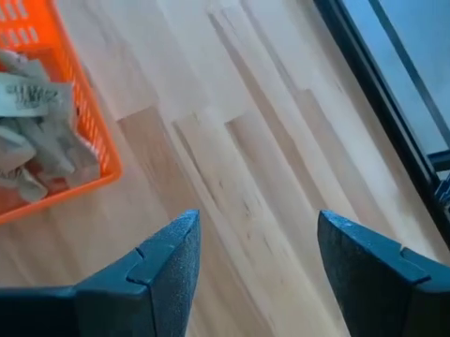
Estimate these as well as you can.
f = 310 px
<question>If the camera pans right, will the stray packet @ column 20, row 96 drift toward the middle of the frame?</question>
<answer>No.</answer>
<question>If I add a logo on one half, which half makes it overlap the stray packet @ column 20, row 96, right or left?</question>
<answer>Left.</answer>
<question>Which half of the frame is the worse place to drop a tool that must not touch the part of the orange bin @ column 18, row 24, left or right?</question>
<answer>Left.</answer>
